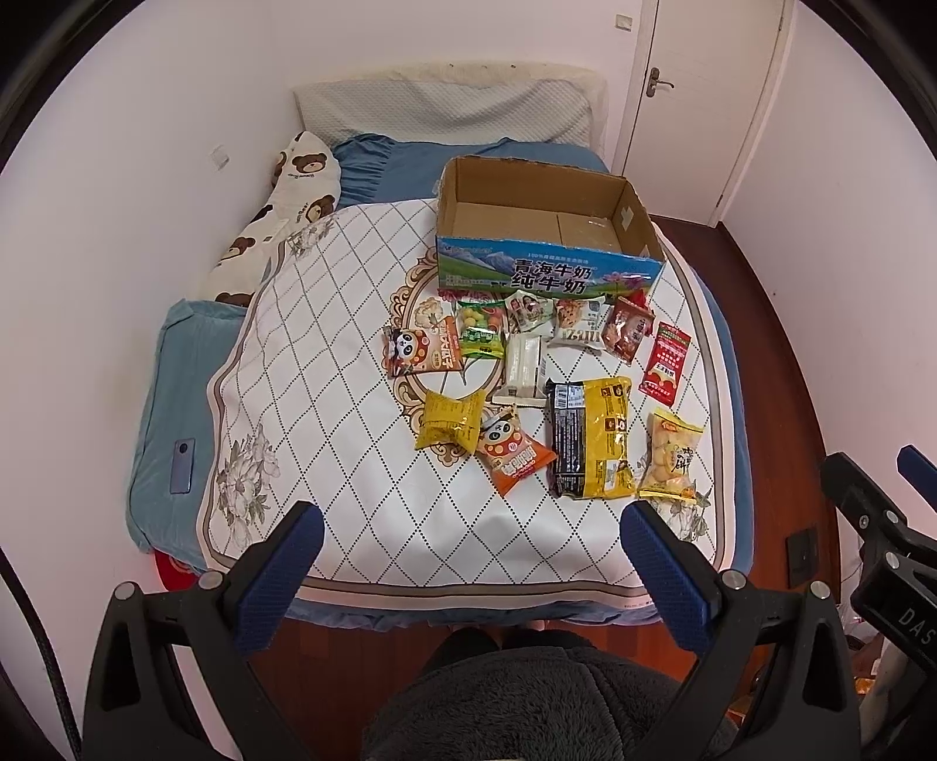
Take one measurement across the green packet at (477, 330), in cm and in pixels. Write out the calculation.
Actual size ~ 6.8 cm
Opposite edges: (458, 330), (503, 330)
Size in pixels = 503 - 458 = 45 px
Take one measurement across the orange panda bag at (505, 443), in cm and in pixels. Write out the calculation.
Actual size ~ 9.5 cm
Opposite edges: (487, 418), (528, 475)
Size in pixels = sqrt((528 - 487)**2 + (475 - 418)**2) = 70 px
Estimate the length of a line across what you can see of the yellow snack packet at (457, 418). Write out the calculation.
Actual size ~ 7.9 cm
Opposite edges: (422, 417), (480, 420)
Size in pixels = sqrt((480 - 422)**2 + (420 - 417)**2) = 58 px
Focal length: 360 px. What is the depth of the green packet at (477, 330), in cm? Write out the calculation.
Depth = focal length * actual size / size in pixels = 360 * 6.8 / 45 = 54.4 cm
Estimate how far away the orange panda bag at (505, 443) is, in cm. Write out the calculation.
Depth = focal length * actual size / size in pixels = 360 * 9.5 / 70 = 48.9 cm
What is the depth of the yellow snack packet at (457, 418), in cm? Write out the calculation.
Depth = focal length * actual size / size in pixels = 360 * 7.9 / 58 = 49.0 cm
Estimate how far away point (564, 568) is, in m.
0.442
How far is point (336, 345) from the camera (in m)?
0.545
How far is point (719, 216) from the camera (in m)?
1.743
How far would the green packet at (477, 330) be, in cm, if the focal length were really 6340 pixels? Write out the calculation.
Depth = focal length * actual size / size in pixels = 6340 * 6.8 / 45 = 958.0 cm
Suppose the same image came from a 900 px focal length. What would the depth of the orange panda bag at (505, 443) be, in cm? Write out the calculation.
Depth = focal length * actual size / size in pixels = 900 * 9.5 / 70 = 122.1 cm
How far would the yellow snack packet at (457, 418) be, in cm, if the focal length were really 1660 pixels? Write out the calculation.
Depth = focal length * actual size / size in pixels = 1660 * 7.9 / 58 = 226.1 cm
